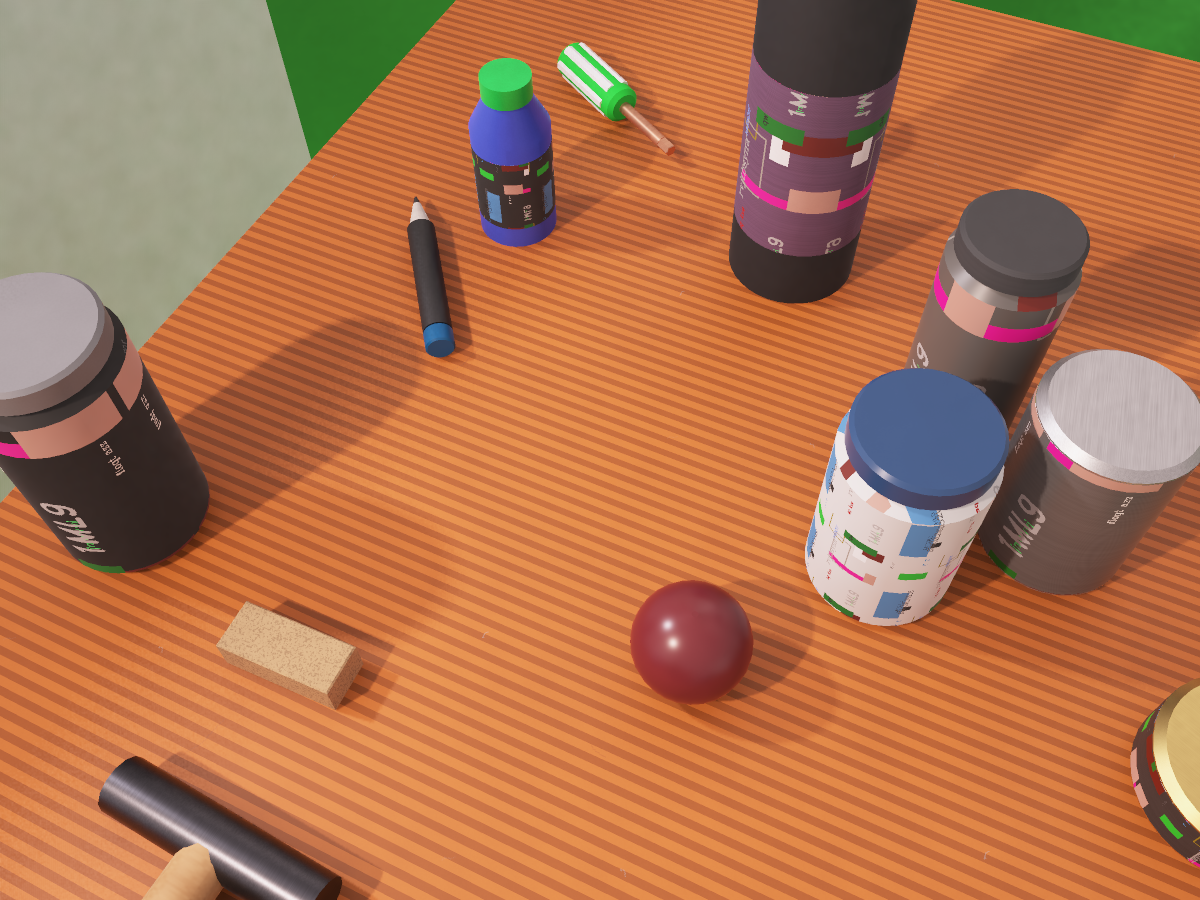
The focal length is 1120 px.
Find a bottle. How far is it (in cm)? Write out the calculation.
Position in the image: (512, 156)
Opposite edges: (504, 58), (519, 246)
Span in the image = √((519 − 504)² + (246 − 58)²) = 189 px
Actual span ≈ 11.6 cm
Distance = focal length × actual span / span in the image = 1120 × 11.6 / 189 = 68.7 cm
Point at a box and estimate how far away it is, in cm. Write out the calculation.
Position in the image: (290, 655)
Opposite edges: (228, 627), (352, 681)
Span in the image = √((352 − 228)² + (681 − 627)²) = 135 px
Actual span ≈ 6.5 cm
Distance = focal length × actual span / span in the image = 1120 × 6.5 / 135 = 53.9 cm
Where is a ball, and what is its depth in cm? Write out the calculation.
Position in the image: (691, 642)
Opposite edges: (647, 598), (735, 685)
Span in the image = √((735 − 647)² + (685 − 598)²) = 124 px
Actual span ≈ 5.5 cm
Distance = focal length × actual span / span in the image = 1120 × 5.5 / 124 = 49.7 cm
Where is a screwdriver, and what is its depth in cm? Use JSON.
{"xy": [606, 90], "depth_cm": 75.5}
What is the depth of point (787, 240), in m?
0.635
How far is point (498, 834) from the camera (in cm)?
50.0
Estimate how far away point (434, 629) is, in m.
0.557
